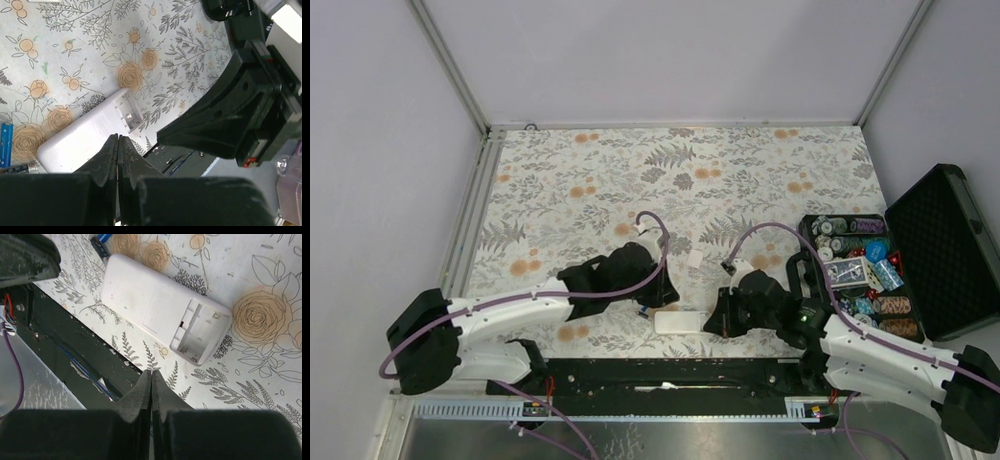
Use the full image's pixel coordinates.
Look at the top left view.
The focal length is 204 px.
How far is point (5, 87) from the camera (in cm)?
19.2
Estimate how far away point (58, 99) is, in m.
0.221
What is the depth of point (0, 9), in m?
0.183
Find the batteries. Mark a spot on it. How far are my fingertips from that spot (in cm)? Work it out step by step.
Where the fingertips would meet: pixel (120, 140), depth ~ 14.9 cm
Batteries: pixel (6, 144), depth ~ 19.0 cm
Forward = object depth - fingertip depth = 19.0 - 14.9 = 4.1 cm
Right of the fingertips ~ -10.8 cm
Down from the fingertips ~ 0.9 cm
Total distance = sqrt(forward**2 + right**2 + down**2) = sqrt(4.1**2 + (-10.8)**2 + 0.9**2) = 11.6 cm
